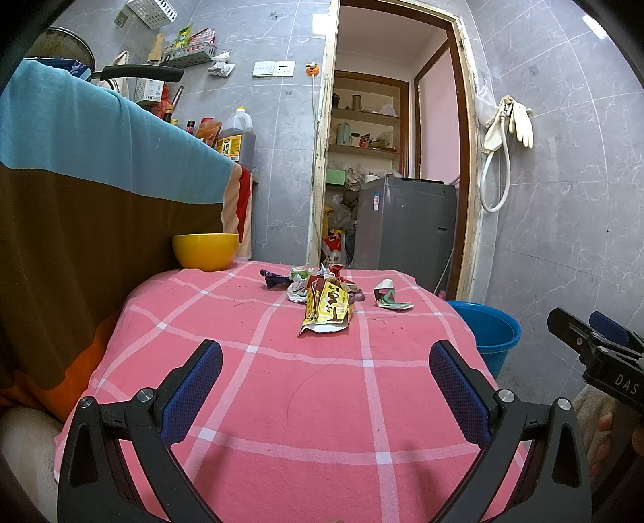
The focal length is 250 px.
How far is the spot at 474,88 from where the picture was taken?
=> 79.8 centimetres.
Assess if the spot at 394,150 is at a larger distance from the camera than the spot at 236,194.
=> Yes.
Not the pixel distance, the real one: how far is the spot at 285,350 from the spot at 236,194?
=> 53.9 centimetres.
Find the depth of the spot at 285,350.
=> 21.6 centimetres.
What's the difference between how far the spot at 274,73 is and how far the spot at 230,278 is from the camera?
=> 35.8 centimetres.
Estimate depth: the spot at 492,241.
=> 94.8 centimetres.
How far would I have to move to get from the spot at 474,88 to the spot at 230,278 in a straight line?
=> 135.1 centimetres.
